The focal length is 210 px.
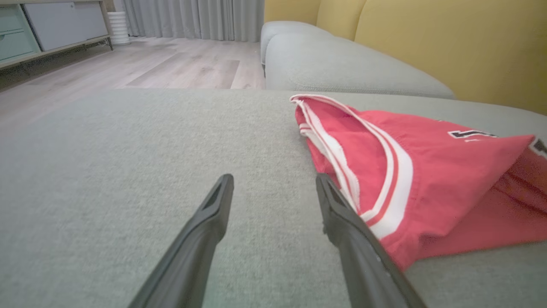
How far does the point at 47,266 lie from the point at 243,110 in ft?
0.817

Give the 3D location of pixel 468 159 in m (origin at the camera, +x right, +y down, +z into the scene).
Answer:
(0.139, -0.003, 0.144)

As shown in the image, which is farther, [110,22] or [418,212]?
[110,22]

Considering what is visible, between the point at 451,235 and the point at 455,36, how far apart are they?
35.05 inches

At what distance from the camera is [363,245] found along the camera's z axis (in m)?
0.068

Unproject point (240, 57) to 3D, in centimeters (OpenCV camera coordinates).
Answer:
(-35.8, -115.7, 227.9)

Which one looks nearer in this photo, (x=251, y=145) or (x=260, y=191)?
(x=260, y=191)

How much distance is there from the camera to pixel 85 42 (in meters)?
1.911

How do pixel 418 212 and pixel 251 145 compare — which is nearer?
pixel 418 212

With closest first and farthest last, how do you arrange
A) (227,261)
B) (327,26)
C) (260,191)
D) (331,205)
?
(331,205), (227,261), (260,191), (327,26)

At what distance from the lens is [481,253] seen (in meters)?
0.148

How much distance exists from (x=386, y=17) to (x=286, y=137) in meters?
1.280

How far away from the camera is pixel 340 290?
12.8 centimetres

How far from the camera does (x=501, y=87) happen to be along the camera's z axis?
22.55 inches

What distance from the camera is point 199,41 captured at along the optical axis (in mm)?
2993

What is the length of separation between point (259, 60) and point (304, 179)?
232.8cm

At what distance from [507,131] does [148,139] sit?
49.9 cm

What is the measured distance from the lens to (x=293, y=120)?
0.278m

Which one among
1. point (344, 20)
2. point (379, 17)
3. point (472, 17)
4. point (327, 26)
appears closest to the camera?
point (472, 17)

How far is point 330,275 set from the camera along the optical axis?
0.135 m

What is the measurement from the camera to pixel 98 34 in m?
2.068

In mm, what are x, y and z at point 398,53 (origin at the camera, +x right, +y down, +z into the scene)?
(600, -531, 989)

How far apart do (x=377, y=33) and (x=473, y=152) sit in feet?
4.418
